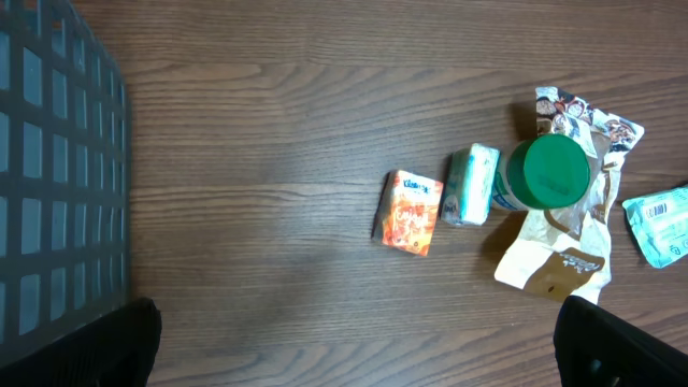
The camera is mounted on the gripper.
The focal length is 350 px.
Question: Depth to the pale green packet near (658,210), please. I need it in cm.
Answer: I'd say 38.4 cm.

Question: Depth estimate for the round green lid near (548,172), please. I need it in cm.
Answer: The depth is 29.9 cm.

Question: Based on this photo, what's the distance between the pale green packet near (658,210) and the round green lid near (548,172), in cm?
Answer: About 19.6 cm apart.

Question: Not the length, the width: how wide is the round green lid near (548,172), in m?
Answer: Probably around 0.068 m.

